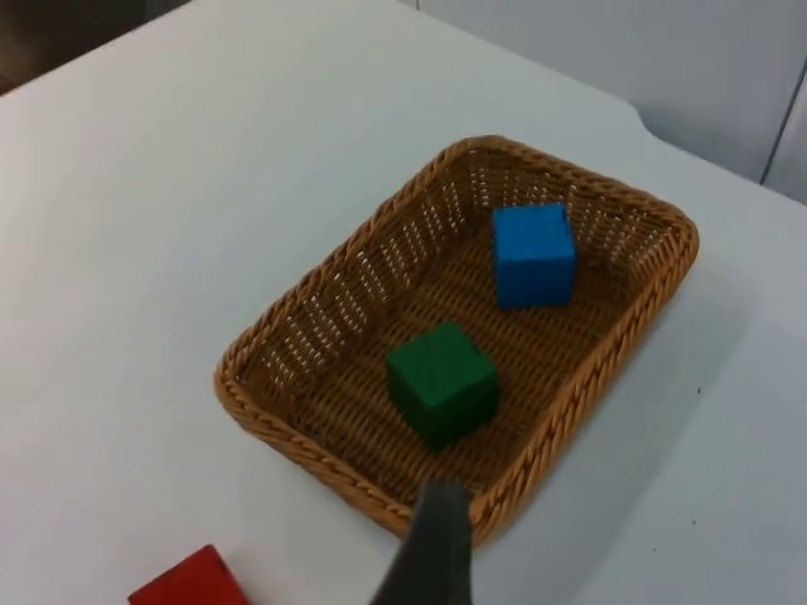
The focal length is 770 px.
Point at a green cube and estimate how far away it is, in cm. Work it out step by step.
Pixel: (441, 381)
Opposite edges: (416, 337), (470, 430)
Size in pixels = √((470 − 416)² + (430 − 337)²) = 108 px
True size ≈ 6.6 cm
Distance = focal length × true size ÷ size in pixels = 770 × 6.6 ÷ 108 = 47.1 cm
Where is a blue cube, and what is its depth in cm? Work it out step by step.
Pixel: (534, 245)
Opposite edges: (530, 205), (538, 306)
Size in pixels = √((538 − 530)² + (306 − 205)²) = 101 px
True size ≈ 6.9 cm
Distance = focal length × true size ÷ size in pixels = 770 × 6.9 ÷ 101 = 52.6 cm
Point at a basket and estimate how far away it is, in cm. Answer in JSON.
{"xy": [300, 381], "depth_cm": 50.2}
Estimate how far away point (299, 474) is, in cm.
47.9
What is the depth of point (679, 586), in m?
0.421
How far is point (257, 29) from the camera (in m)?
0.823
